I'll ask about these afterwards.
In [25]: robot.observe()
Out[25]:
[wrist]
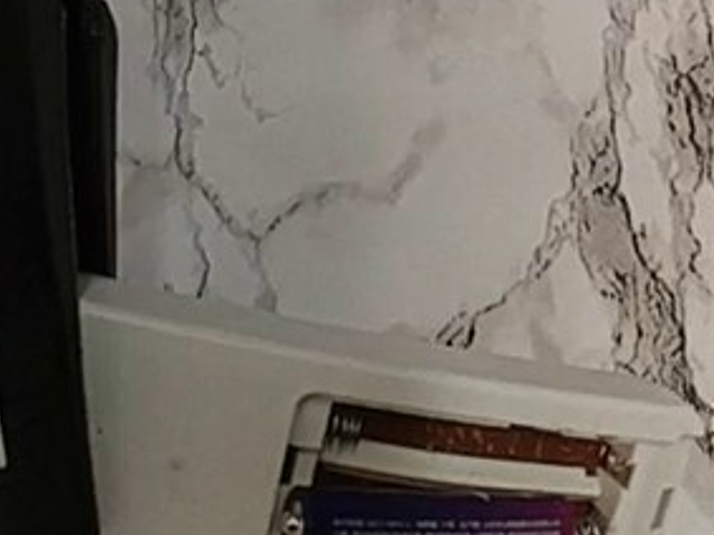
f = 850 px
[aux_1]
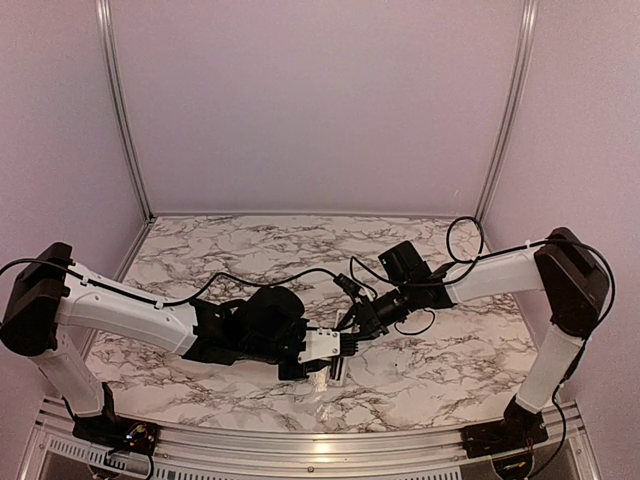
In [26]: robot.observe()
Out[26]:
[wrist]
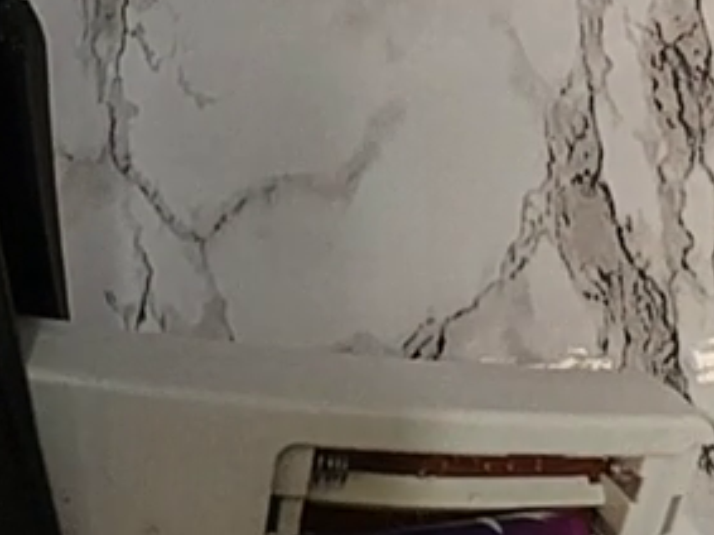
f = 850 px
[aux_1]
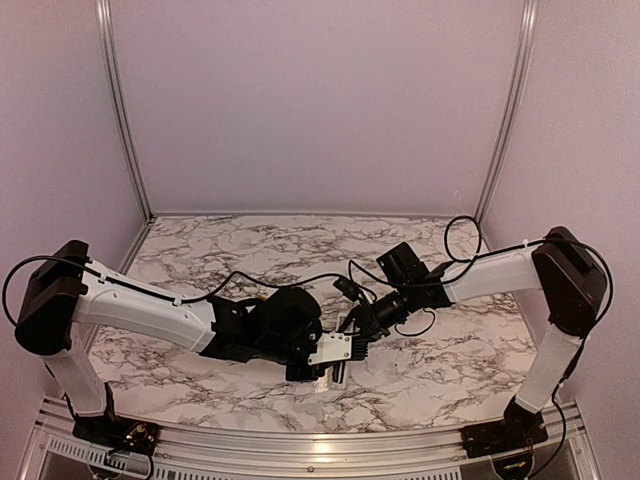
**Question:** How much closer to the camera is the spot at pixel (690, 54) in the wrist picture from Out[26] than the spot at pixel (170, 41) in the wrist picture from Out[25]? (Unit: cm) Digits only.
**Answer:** 7.9

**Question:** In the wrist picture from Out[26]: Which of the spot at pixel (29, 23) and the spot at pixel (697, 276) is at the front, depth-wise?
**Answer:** spot at pixel (29, 23)

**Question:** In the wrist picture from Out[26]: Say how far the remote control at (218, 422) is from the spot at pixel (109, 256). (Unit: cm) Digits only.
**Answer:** 11.8

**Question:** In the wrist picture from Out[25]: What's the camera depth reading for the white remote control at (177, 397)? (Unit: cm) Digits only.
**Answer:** 10.8

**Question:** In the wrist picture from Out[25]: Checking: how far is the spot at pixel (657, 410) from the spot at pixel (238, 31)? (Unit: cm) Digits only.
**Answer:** 16.5

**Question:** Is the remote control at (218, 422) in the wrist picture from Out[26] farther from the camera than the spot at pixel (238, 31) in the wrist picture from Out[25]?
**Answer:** no

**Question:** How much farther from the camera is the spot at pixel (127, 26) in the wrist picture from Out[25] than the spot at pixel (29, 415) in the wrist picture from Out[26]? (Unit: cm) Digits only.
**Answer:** 15.9

